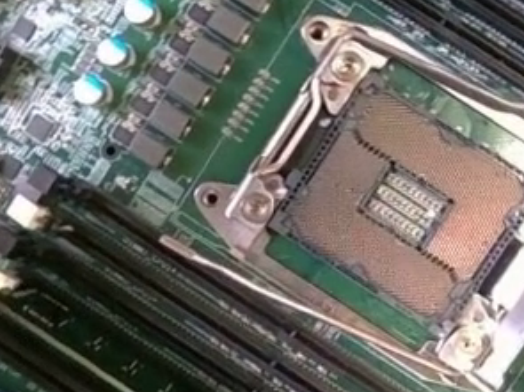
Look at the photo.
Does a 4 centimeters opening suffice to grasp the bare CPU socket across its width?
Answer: nope
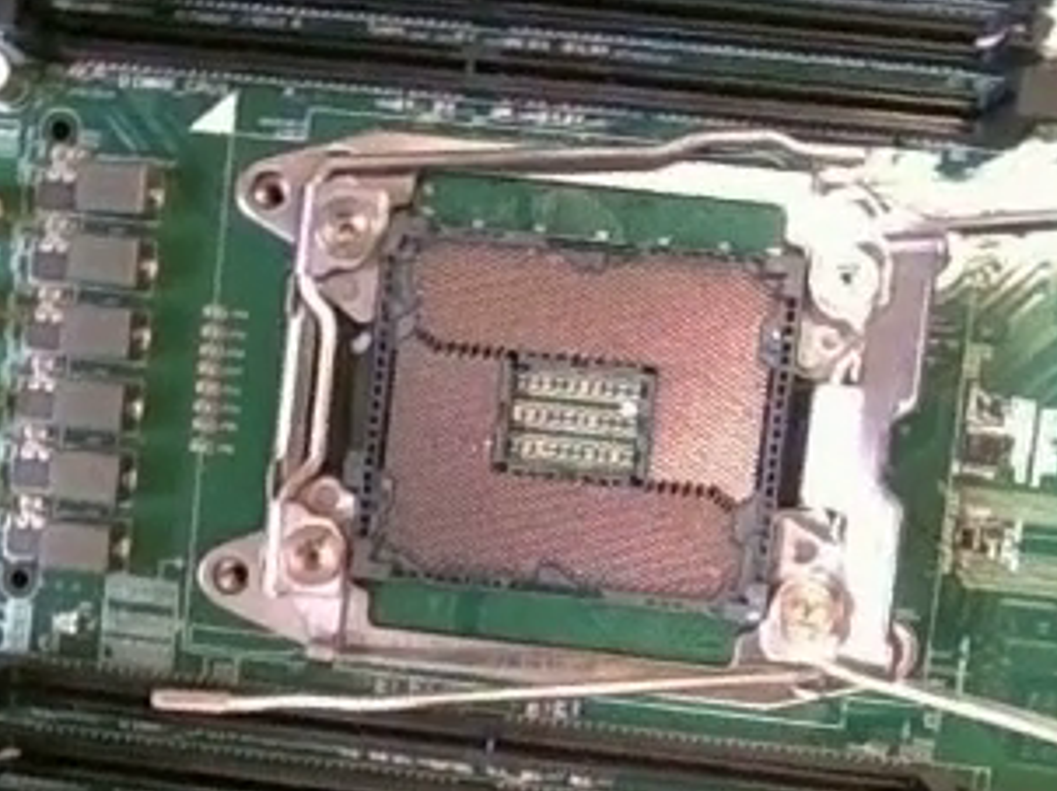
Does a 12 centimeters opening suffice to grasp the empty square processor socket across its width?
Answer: yep
